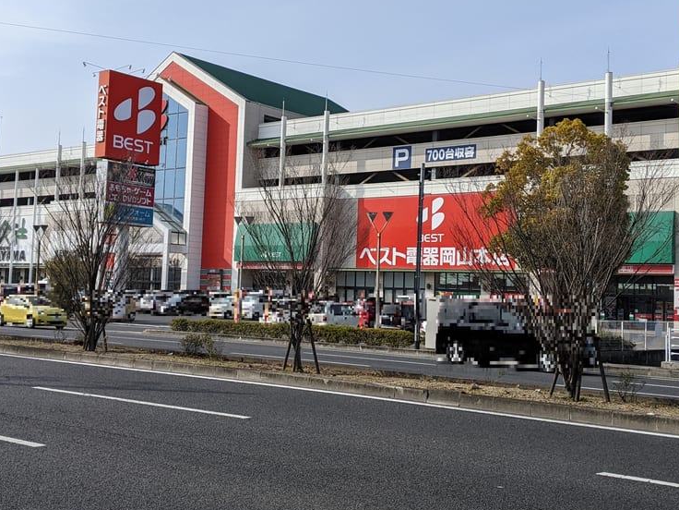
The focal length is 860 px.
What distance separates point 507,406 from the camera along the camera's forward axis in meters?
12.4

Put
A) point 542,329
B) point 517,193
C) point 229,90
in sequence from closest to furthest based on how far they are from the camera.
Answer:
point 542,329 < point 517,193 < point 229,90

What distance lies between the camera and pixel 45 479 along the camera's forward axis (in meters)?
7.13

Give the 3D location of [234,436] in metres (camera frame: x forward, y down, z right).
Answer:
(9.33, 1.94, -1.13)

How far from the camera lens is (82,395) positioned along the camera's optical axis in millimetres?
12214

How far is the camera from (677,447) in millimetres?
9880

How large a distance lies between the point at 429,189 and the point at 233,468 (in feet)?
136

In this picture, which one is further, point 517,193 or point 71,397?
point 517,193

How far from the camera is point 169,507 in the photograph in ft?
20.9

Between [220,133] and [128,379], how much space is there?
46.8 metres

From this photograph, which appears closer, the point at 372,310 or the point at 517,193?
the point at 517,193

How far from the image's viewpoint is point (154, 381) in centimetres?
1442

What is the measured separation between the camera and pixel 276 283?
1912 cm

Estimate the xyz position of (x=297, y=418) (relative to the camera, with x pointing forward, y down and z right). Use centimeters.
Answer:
(1080, 203, -53)

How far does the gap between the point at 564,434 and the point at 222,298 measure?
38697 millimetres

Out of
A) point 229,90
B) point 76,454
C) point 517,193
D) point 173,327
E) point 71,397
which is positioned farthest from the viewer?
point 229,90

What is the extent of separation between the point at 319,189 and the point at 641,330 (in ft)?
44.7

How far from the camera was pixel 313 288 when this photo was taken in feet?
60.4

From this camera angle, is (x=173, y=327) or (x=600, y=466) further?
(x=173, y=327)

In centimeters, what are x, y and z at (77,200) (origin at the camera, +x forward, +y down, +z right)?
(2110, -134, -650)

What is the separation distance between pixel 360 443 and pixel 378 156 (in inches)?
1805

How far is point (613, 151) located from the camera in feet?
92.4

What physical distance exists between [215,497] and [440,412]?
5.80 metres
